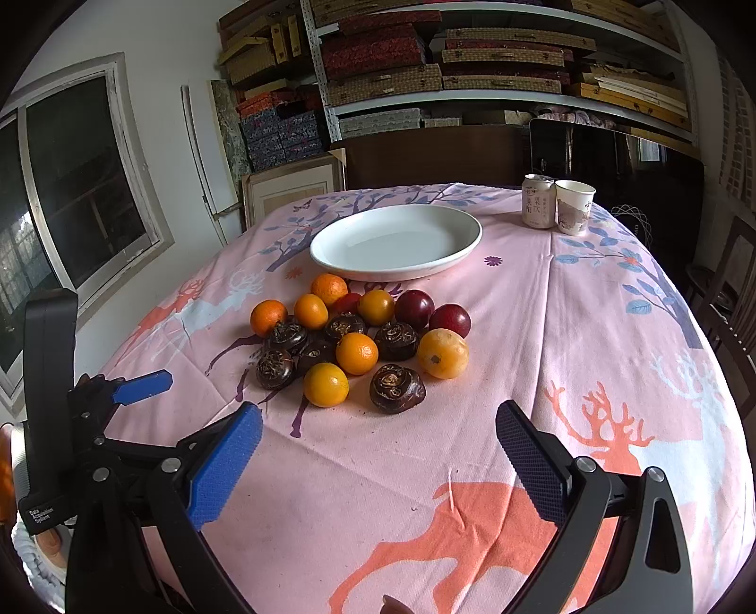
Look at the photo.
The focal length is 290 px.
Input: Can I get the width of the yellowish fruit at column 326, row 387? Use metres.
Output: 0.036
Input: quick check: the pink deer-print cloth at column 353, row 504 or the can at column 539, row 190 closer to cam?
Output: pink deer-print cloth
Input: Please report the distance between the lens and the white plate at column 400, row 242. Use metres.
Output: 0.452
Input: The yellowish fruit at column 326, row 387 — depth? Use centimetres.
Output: 22.2
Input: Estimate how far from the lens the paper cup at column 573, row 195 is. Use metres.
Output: 0.353
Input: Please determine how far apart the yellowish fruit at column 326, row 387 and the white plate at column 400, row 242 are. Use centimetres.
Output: 30.1
